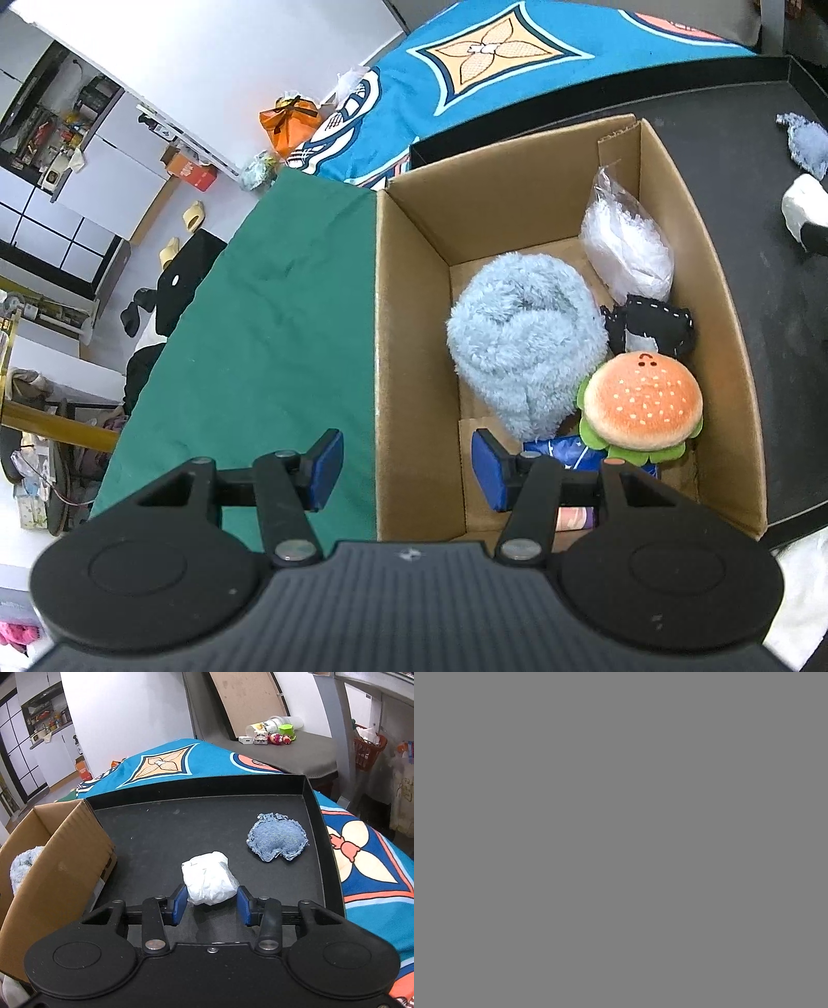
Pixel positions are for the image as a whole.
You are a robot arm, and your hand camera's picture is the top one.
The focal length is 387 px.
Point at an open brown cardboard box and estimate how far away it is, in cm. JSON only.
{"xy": [728, 331], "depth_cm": 10.1}
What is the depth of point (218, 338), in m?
0.394
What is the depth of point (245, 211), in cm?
124.4
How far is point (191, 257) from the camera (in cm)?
93.9
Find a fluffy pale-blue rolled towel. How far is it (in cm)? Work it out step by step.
Pixel: (523, 340)
Endpoints: (459, 295), (582, 380)
Size in pixels = sqrt((582 - 459)^2 + (380 - 295)^2) = 150 px
Physical size: about 6.6 cm
Depth = focal length * physical size / size in pixels = 387 * 6.6 / 150 = 17.0 cm
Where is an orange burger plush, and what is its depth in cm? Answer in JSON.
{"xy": [642, 404], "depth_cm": 13.0}
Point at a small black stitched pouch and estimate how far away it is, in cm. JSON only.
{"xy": [646, 325], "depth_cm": 15.2}
